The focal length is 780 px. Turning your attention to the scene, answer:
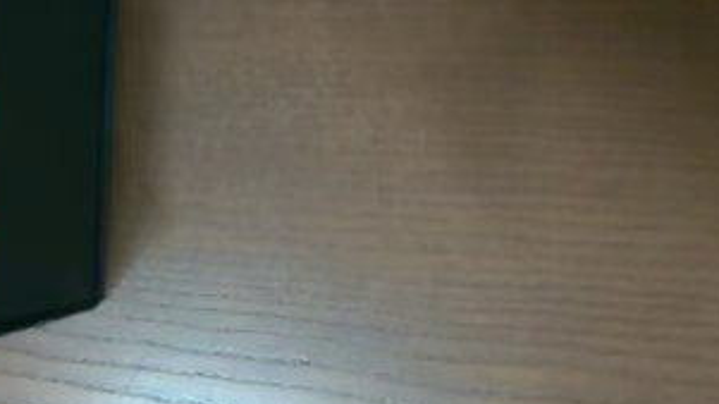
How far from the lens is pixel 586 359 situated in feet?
0.864

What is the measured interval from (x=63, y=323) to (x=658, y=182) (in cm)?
21.4

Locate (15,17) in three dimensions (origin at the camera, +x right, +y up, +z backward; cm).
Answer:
(-9.4, 5.0, -21.2)

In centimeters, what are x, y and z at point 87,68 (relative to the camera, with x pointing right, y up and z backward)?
(-9.0, 4.4, -25.6)

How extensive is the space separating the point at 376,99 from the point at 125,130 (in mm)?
90

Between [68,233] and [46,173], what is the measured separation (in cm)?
2.4

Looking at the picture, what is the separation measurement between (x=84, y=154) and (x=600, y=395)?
19.2cm

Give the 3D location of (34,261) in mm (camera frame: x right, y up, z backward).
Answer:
(-95, -18, -224)

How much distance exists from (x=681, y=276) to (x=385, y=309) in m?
0.101

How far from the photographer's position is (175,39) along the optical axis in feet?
0.906

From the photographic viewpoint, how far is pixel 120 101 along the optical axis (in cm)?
27.7

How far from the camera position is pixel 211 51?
0.903 ft

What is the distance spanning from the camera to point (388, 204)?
26.9 cm

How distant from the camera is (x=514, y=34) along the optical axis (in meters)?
0.269

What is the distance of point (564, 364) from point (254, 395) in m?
0.108

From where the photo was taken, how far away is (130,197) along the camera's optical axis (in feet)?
0.903

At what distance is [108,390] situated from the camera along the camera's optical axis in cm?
27.3

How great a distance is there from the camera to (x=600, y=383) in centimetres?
26.3
